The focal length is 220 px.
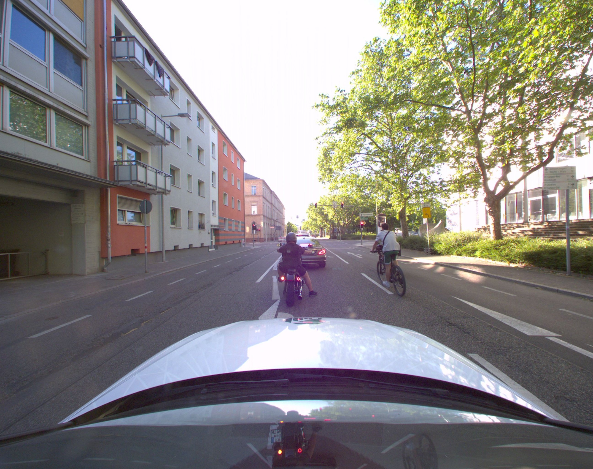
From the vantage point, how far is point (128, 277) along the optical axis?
877 centimetres

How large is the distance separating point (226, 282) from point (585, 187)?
91.7 ft

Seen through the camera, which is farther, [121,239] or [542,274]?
[121,239]

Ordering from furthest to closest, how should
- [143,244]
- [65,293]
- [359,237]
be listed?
[359,237] → [143,244] → [65,293]

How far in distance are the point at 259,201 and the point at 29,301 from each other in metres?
44.0

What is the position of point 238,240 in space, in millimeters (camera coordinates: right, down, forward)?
(-8011, 949, 28760)

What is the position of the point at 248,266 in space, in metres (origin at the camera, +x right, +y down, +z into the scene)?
(-2.70, 1.68, 11.44)

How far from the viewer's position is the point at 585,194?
17856 mm

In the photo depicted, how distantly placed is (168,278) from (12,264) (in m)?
6.23

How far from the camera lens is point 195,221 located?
1741 cm

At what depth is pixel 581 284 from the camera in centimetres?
617

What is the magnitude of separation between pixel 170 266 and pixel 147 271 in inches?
68.2

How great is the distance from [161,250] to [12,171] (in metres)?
7.14

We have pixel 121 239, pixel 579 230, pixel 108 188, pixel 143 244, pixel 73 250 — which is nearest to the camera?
pixel 73 250

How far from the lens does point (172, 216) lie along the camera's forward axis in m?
15.3

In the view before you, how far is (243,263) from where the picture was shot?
1297 centimetres

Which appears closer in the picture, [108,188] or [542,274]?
[542,274]

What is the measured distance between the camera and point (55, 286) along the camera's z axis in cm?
714

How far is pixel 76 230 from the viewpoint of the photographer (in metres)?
8.90

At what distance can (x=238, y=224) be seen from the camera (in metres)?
28.7

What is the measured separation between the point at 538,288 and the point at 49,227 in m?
17.3

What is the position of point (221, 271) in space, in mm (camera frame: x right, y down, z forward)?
(-3600, 1707, 10130)

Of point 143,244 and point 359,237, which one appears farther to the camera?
point 359,237
